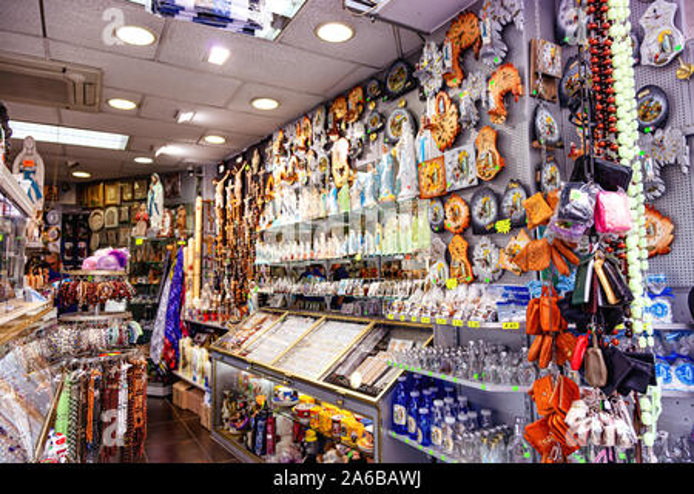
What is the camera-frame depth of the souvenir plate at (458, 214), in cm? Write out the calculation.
Opposite edges: (456, 194), (456, 234)
Actual span across the line of sight: about 25.3 cm
Span in the image = 234 - 194 = 40 px
Focal length: about 440 px
Distance = focal length * actual span / span in the image = 440 * 25.3 / 40 = 278.3 cm
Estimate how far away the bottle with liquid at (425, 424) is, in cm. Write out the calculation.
Opposite edges: (424, 407), (424, 446)
Actual span across the line of sight: about 21.7 cm
Span in the image = 446 - 407 = 39 px
Distance = focal length * actual span / span in the image = 440 * 21.7 / 39 = 244.8 cm
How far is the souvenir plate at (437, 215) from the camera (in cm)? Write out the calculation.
Opposite edges: (436, 198), (437, 232)
Actual span across the line of sight: about 23.3 cm
Span in the image = sqrt((437 - 436)^2 + (232 - 198)^2) = 34 px
Distance = focal length * actual span / span in the image = 440 * 23.3 / 34 = 301.5 cm
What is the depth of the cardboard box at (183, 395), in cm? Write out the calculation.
Opposite edges: (183, 381), (183, 409)
Actual span across the line of sight: about 39.5 cm
Span in the image = 409 - 381 = 28 px
Distance = focal length * actual span / span in the image = 440 * 39.5 / 28 = 620.7 cm
